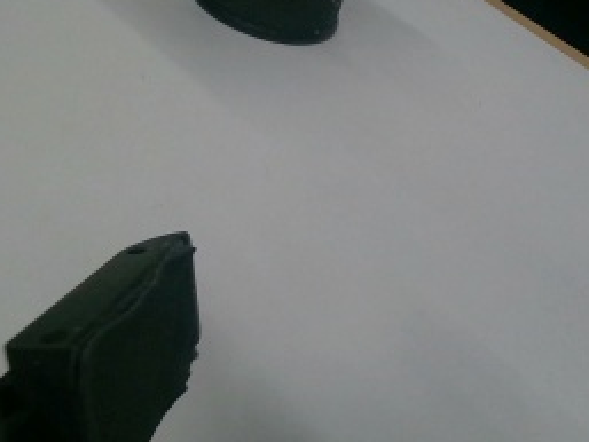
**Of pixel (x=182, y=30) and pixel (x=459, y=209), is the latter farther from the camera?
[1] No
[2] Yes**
[1]

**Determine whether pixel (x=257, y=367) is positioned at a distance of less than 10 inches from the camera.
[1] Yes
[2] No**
[1]

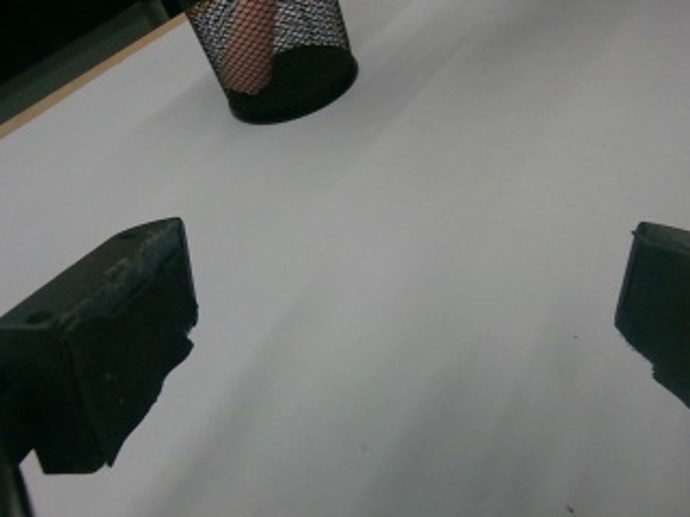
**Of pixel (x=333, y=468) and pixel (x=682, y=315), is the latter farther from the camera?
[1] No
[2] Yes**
[1]

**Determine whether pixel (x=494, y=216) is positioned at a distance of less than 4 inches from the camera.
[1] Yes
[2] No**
[2]

